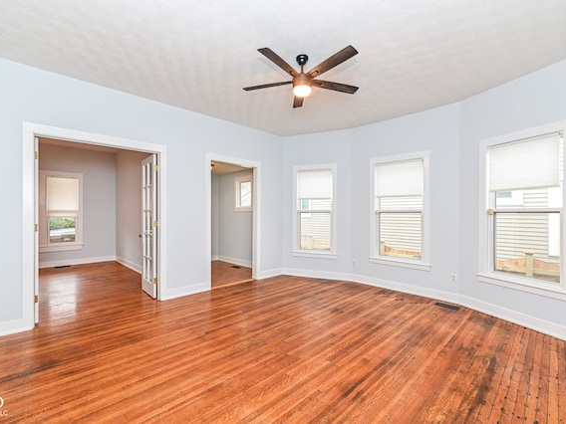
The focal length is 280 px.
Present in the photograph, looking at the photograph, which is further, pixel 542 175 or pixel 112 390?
pixel 542 175

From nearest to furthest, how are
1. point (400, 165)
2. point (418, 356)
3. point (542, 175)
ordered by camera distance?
point (418, 356), point (542, 175), point (400, 165)

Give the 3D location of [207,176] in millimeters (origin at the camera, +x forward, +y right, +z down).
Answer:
(4745, -1278, -600)

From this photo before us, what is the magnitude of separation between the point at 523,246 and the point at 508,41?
2.36 metres

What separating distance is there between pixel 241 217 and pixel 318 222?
2392 mm

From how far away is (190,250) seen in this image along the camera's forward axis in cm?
458

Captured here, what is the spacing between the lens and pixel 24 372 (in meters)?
2.30

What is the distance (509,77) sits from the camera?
3411 mm

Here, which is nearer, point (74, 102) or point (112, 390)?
point (112, 390)

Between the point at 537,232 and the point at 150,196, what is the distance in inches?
208

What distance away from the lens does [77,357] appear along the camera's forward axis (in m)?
2.55

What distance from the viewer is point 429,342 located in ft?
9.62

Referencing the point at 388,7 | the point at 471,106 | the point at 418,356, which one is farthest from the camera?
the point at 471,106

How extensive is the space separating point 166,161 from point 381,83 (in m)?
3.23

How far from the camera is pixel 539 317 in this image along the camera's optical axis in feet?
10.7

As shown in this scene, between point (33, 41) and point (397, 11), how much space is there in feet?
11.1

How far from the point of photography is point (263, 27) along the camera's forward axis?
97.4 inches

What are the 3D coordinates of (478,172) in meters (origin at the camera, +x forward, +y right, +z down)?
(3.91, 2.72, -0.55)

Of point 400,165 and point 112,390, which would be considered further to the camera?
point 400,165

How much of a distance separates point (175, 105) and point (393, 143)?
3649 millimetres

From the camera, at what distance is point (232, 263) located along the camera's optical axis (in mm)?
7463

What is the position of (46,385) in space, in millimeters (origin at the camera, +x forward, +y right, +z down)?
(2131, -1812, 1331)

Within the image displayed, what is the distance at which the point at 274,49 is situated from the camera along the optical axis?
281 centimetres
